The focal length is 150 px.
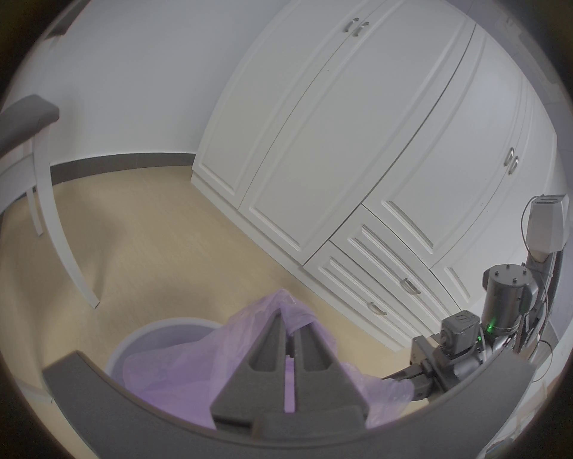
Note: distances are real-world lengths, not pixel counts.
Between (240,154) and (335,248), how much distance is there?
0.57 meters

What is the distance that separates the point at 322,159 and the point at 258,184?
0.28 m

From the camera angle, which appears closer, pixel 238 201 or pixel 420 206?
pixel 420 206

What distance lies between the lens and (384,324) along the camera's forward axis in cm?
60.4

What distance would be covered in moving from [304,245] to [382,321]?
536mm

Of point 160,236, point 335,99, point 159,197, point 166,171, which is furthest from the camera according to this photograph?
point 166,171

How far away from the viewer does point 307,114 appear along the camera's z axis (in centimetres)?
47.1

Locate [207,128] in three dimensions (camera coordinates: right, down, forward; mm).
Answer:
(-396, -516, 641)

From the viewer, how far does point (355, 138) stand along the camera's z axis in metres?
0.44

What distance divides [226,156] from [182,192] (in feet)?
1.03

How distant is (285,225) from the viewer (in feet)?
2.12

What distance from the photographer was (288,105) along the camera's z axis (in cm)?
48.1

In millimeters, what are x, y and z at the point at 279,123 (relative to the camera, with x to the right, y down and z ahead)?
(-24, -411, 518)

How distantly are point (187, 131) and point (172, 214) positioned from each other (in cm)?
55.7

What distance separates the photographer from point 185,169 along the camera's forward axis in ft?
2.87

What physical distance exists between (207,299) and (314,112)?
2.367 ft

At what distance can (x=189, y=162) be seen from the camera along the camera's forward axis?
2.999 ft

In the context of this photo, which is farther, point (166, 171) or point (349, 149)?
point (166, 171)

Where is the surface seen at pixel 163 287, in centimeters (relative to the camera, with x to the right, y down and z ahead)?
(-35.8, 16.6, 36.4)

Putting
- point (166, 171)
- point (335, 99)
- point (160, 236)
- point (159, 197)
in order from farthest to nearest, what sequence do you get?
point (166, 171)
point (159, 197)
point (160, 236)
point (335, 99)

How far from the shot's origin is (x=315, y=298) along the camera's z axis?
693 millimetres

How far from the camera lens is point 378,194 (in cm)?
47.1

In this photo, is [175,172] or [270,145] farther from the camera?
[175,172]
